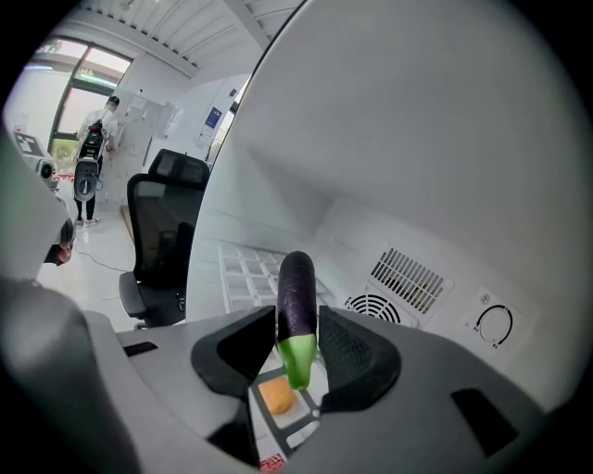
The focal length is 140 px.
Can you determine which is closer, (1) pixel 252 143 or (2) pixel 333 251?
(1) pixel 252 143

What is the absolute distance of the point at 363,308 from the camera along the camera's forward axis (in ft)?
0.547

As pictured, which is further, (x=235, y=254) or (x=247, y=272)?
(x=235, y=254)

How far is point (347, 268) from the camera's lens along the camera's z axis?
0.672 feet

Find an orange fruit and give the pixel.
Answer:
(277,397)

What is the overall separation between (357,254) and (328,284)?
70mm

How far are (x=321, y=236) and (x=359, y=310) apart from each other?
0.139 metres

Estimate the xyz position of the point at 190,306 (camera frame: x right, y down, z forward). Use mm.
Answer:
(-205, 135, 214)

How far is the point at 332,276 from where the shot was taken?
0.731 feet

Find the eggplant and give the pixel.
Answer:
(297, 292)

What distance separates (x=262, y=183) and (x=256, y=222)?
5.9 centimetres

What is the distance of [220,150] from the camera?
0.144m

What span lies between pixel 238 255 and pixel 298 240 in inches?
4.55

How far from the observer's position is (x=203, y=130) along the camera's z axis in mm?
2293

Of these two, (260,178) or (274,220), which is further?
(274,220)

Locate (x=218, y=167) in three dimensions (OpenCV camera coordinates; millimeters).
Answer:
(-98, -87, 150)

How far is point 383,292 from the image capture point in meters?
0.156

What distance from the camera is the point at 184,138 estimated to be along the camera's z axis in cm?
205.0

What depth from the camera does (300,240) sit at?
10.36 inches
